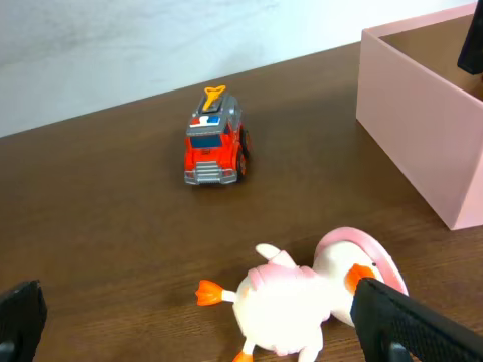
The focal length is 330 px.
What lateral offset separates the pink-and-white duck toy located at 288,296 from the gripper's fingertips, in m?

0.052 m to the right

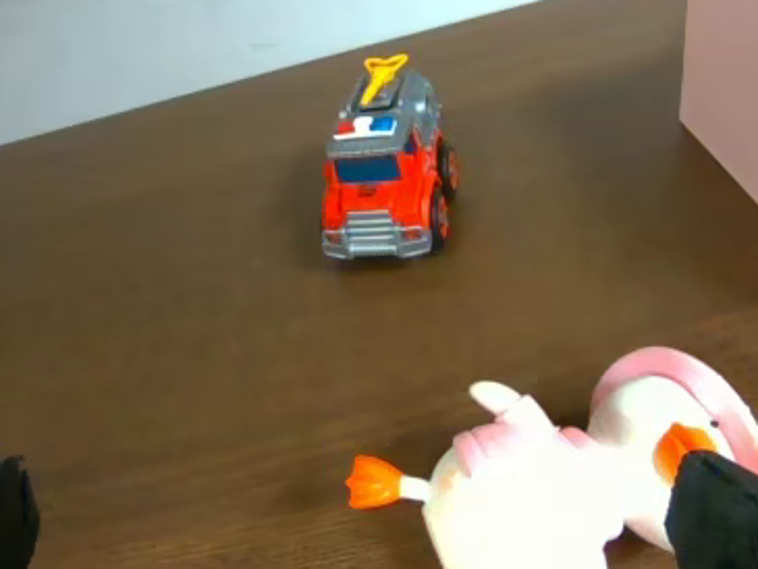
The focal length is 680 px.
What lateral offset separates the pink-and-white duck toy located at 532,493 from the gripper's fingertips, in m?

0.051 m to the right

